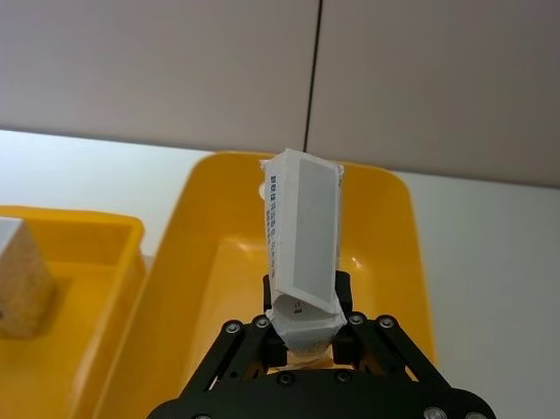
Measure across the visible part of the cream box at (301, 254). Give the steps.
True span ~ 2.6 cm
Endpoints: (266, 255), (337, 254)
Span in the image = sqrt((337 - 266)**2 + (255 - 254)**2) = 71 px
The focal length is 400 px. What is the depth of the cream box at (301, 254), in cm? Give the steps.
Depth = focal length * true span / span in the image = 400 * 2.6 / 71 = 14.6 cm
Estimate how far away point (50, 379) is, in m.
0.343
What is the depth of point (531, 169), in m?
0.494
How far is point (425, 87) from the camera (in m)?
0.435
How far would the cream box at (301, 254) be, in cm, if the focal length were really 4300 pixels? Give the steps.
Depth = focal length * true span / span in the image = 4300 * 2.6 / 71 = 157.5 cm
